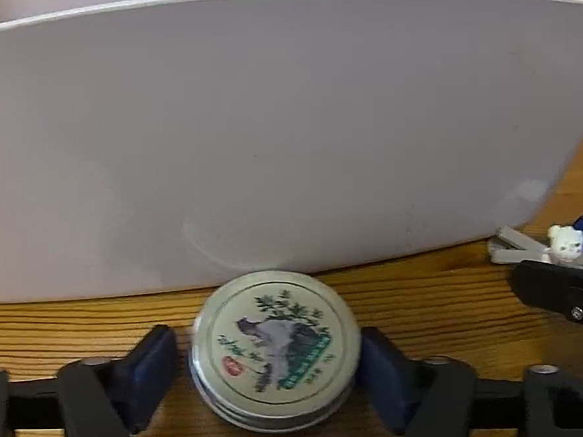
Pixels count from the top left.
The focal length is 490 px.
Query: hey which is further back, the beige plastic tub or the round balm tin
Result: round balm tin
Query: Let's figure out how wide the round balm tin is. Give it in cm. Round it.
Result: 5
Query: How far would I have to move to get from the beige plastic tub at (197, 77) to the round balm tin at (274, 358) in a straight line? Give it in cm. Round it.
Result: 8
